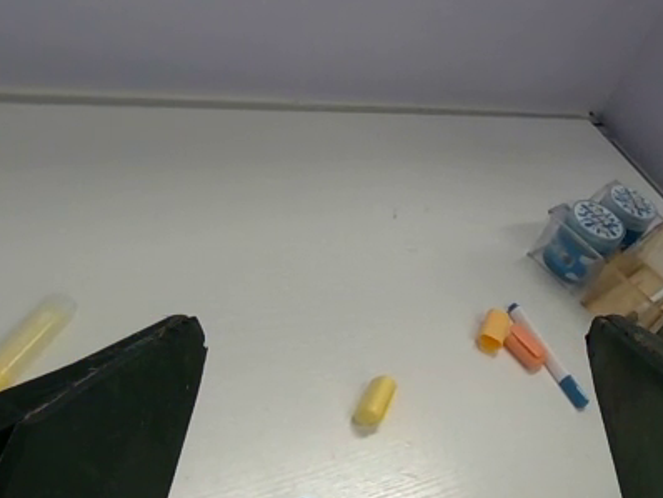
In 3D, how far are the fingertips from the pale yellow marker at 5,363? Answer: 15.4 in
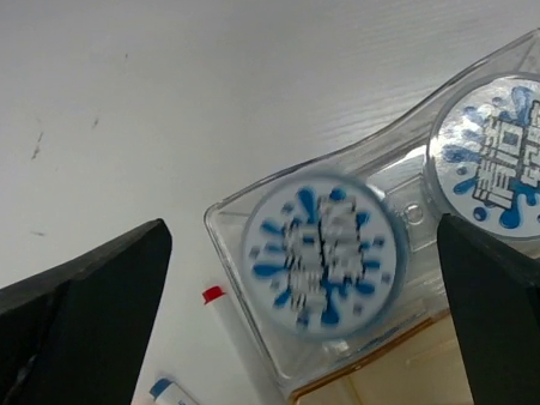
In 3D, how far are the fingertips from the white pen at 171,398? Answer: 6.5 in
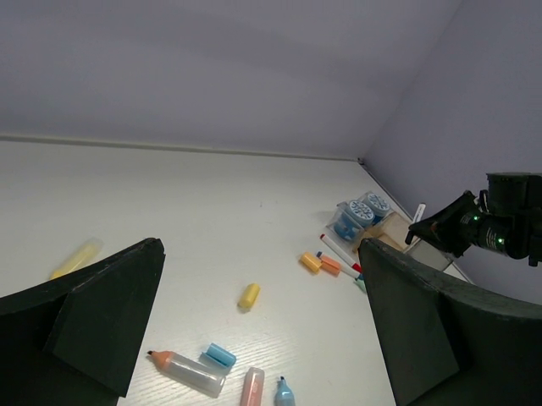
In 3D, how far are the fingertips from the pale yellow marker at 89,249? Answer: 16.6 in
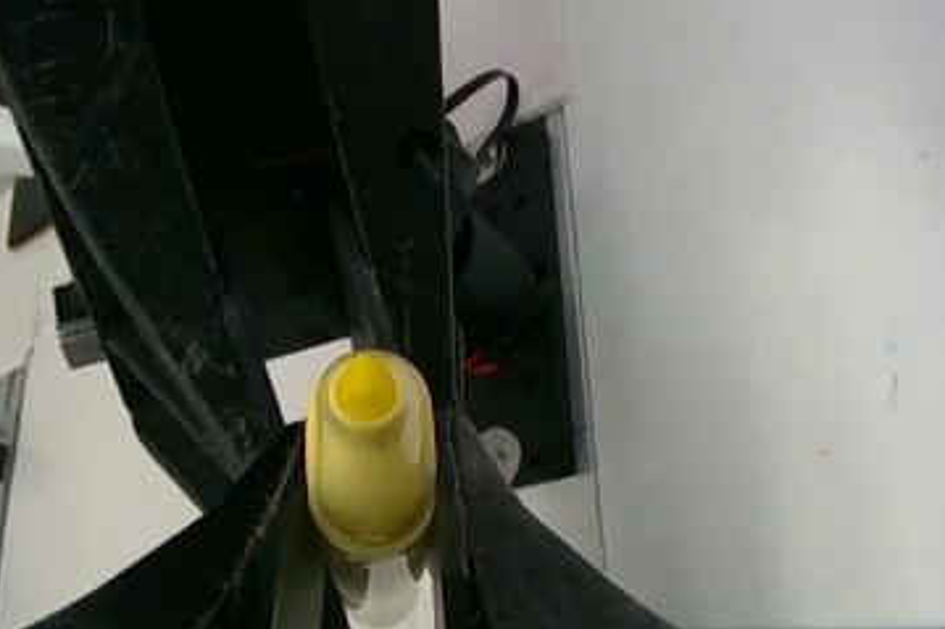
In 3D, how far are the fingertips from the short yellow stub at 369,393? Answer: 1.3 in
